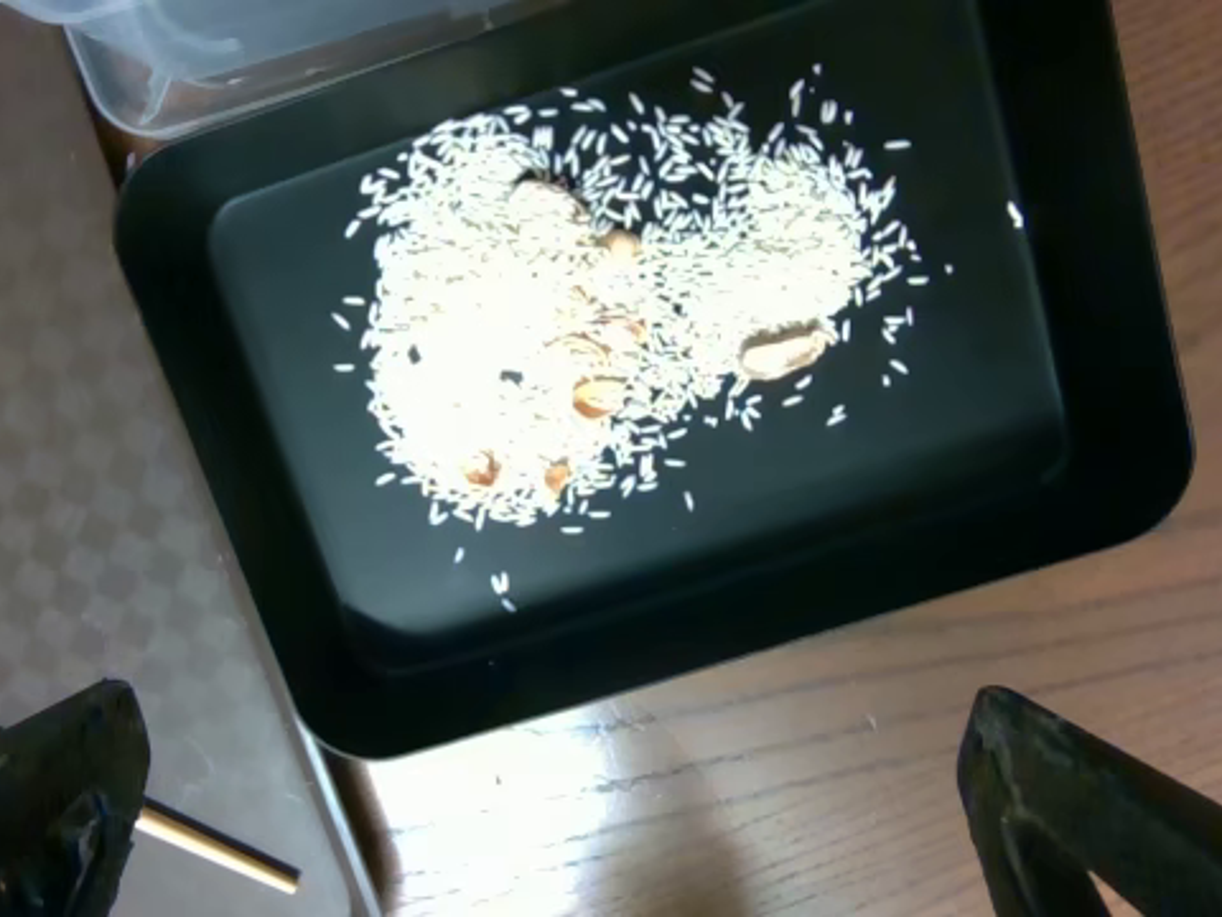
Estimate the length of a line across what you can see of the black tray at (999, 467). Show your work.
Actual size: about 27.4 cm
Edges: (204, 465), (1141, 186)
Apparent size = sqrt((1141 - 204)^2 + (465 - 186)^2) = 978 px
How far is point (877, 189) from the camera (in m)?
0.257
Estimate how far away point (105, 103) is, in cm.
25.1
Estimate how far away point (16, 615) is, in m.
0.282
